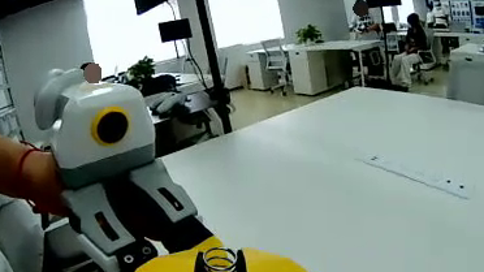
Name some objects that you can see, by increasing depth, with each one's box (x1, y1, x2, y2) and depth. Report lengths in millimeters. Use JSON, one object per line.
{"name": "green potted plant", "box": [128, 56, 155, 90], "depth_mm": 3037}
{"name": "white office chair", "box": [412, 30, 437, 85], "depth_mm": 3462}
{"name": "white desk", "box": [249, 39, 380, 95], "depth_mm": 3902}
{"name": "black monitor", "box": [159, 18, 193, 42], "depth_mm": 4276}
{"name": "green potted plant", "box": [295, 23, 323, 44], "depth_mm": 4297}
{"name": "white office chair", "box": [262, 39, 291, 96], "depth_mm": 4498}

